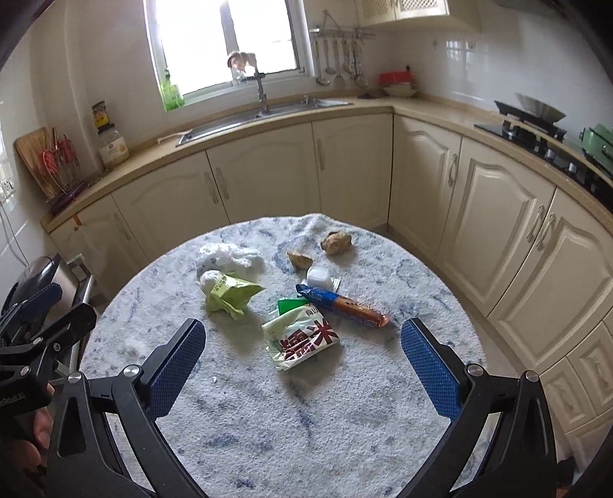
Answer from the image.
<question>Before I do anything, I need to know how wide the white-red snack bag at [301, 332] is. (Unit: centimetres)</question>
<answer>7.0</answer>
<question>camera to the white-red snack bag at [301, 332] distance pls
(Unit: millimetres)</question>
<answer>238</answer>
